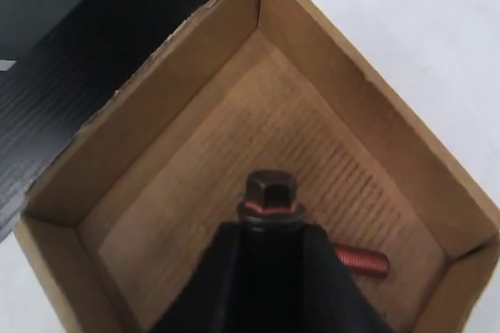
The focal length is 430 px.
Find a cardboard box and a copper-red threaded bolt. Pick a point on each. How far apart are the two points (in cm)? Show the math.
Cardboard box: at (257, 85), depth ≈ 23.4 cm
Copper-red threaded bolt: at (367, 262), depth ≈ 20.4 cm
Difference in the image plane ≈ 10.1 cm
Depth difference = 23.4 - 20.4 = 3.0 cm
Total distance = √(difference in the image plane² + depth difference²) = √(10.1² + 3.0²) = 10.5 cm
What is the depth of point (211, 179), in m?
0.217
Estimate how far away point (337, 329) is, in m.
0.077
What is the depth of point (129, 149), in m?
0.217
